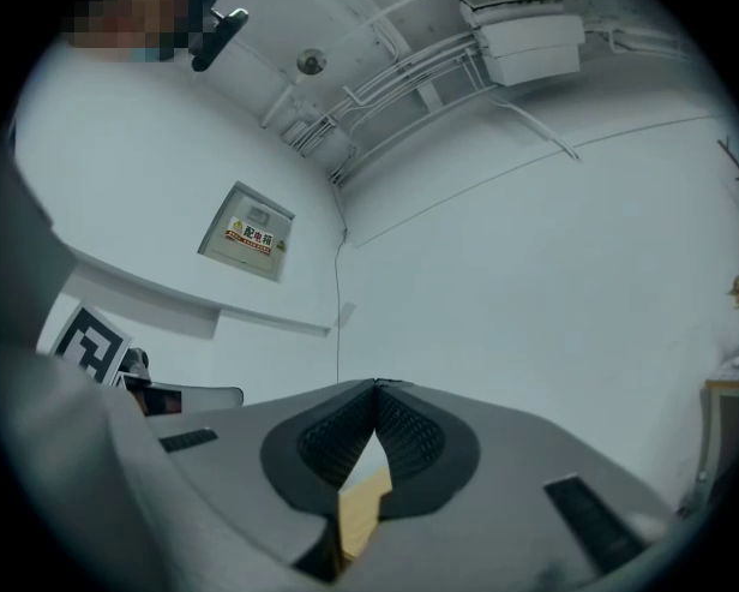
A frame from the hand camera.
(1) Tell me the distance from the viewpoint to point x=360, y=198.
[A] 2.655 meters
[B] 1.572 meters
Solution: B
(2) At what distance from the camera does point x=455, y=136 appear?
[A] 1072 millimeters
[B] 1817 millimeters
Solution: A
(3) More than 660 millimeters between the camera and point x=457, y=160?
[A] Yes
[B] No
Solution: A
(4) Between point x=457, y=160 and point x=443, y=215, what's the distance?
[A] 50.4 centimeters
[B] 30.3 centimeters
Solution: A
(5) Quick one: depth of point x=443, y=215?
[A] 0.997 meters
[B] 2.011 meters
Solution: A
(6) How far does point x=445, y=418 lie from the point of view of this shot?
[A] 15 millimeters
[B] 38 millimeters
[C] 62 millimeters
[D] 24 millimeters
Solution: C
